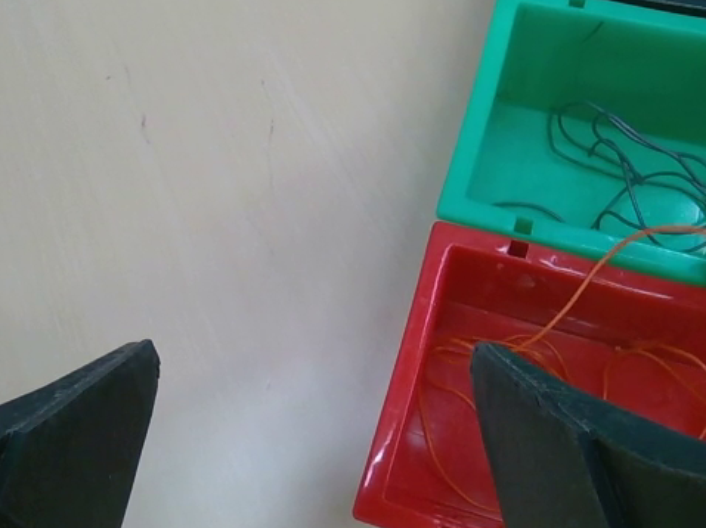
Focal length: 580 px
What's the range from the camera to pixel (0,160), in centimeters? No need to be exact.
35 centimeters

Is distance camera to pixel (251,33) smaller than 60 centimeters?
yes

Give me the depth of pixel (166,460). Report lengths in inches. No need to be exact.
11 inches

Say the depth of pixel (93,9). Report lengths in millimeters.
378 millimeters

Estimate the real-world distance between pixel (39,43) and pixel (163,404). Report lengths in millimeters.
253 millimeters

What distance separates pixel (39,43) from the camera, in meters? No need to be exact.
0.37 meters

